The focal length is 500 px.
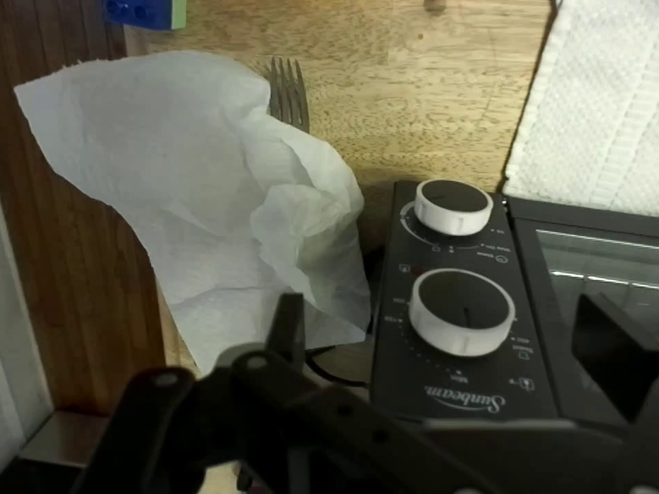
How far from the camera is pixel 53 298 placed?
66.46 inches

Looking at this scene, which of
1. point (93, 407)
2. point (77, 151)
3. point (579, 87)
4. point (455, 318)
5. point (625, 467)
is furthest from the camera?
point (93, 407)

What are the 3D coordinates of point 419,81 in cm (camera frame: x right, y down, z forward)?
(5.7, -10.6, 32.2)

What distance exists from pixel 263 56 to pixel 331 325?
7.54 inches

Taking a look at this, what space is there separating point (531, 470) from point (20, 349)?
1968 mm

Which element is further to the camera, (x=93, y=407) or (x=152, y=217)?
(x=93, y=407)

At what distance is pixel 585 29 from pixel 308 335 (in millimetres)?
277

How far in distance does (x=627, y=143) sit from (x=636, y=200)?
41 mm

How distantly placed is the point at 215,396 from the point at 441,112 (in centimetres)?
26.7

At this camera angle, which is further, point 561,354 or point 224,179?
point 224,179

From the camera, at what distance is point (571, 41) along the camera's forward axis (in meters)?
0.294

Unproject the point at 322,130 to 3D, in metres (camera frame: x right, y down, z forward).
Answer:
(-0.004, -0.080, 0.347)

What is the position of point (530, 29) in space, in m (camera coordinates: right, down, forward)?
(0.120, -0.130, 0.298)

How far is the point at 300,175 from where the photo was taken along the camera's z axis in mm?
318

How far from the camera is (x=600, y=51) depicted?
294mm

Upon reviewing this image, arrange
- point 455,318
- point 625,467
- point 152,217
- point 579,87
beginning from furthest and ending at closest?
point 152,217 > point 579,87 > point 455,318 > point 625,467

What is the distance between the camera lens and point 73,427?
1.841 metres

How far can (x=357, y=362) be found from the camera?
423mm

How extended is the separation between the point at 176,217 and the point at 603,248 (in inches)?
10.97

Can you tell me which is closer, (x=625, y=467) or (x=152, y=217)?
(x=625, y=467)

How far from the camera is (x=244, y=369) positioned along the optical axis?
11.3 centimetres

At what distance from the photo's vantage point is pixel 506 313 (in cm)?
20.3

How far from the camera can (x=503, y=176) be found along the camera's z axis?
34.1 cm
